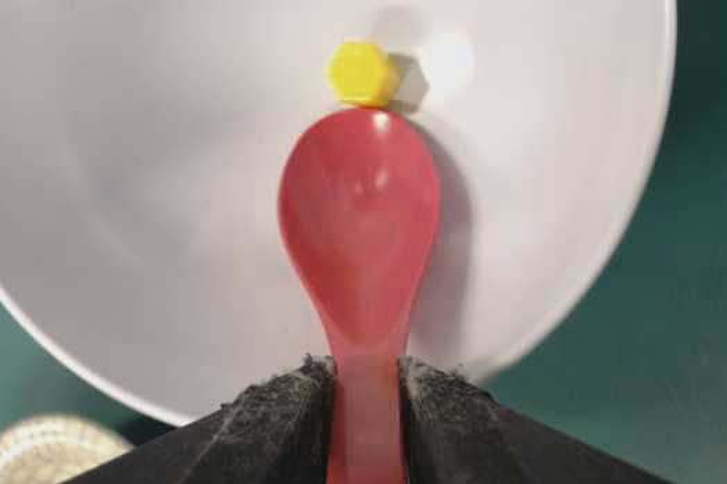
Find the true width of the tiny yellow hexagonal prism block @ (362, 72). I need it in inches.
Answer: 0.7 inches
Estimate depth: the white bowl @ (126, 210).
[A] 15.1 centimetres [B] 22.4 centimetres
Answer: [B] 22.4 centimetres
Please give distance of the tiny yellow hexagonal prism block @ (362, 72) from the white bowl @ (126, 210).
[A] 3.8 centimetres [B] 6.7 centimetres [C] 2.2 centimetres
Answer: [B] 6.7 centimetres
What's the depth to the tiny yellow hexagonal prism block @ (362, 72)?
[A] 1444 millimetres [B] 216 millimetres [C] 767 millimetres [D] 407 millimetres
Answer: [B] 216 millimetres
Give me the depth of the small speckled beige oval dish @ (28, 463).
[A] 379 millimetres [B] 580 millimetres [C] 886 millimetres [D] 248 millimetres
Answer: [D] 248 millimetres
